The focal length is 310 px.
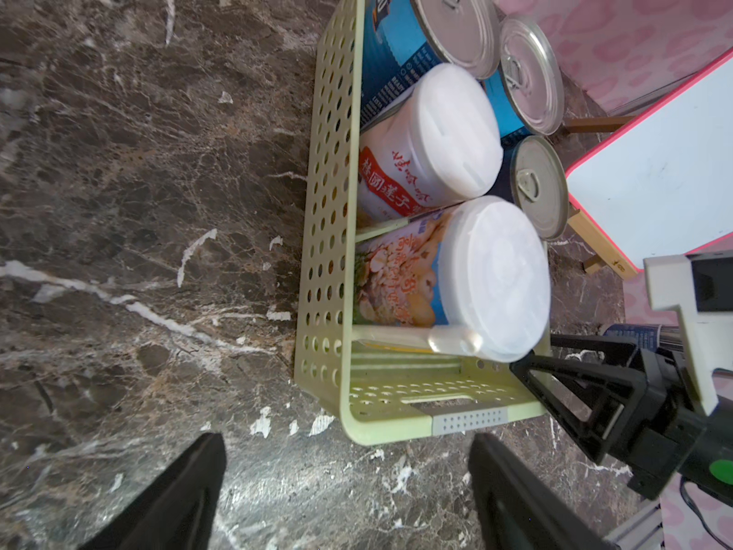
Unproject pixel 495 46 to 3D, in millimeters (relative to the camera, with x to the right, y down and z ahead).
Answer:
(82, -136, 202)

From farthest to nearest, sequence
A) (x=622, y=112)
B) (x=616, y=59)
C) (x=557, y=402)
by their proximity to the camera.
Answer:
(x=622, y=112) → (x=616, y=59) → (x=557, y=402)

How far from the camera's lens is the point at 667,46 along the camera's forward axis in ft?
1.872

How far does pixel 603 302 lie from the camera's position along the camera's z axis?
0.558 m

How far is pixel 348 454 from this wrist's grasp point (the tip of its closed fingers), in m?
0.169

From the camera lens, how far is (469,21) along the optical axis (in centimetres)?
18.7

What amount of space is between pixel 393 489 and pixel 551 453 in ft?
0.873

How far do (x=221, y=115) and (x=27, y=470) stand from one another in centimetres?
21.7

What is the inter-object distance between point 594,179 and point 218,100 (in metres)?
0.397

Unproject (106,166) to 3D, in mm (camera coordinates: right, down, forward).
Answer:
(-152, -59, 170)

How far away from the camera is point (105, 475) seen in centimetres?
15.6

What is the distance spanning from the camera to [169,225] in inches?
7.30

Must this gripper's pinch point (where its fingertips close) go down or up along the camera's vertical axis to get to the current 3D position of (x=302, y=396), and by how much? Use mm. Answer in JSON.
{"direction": "down", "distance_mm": 34}

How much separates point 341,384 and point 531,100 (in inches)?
9.58

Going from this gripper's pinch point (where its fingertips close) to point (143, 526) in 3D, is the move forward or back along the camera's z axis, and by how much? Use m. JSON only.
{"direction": "back", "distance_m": 0.038}

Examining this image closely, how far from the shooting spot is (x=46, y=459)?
0.144 metres

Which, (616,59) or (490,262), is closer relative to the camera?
(490,262)

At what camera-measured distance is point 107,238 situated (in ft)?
0.547

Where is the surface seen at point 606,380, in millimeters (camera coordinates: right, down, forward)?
(161, 67, 219)

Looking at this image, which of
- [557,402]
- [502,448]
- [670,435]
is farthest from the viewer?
[557,402]

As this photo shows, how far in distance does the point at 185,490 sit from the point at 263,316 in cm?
15.0

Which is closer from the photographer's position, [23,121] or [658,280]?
[23,121]

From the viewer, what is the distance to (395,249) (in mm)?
154

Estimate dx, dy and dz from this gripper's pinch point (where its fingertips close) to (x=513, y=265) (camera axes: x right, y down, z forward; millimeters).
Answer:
(68, -54, 40)

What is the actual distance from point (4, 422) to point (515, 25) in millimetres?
389

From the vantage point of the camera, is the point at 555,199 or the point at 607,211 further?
the point at 607,211

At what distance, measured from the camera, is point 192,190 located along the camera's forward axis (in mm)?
195
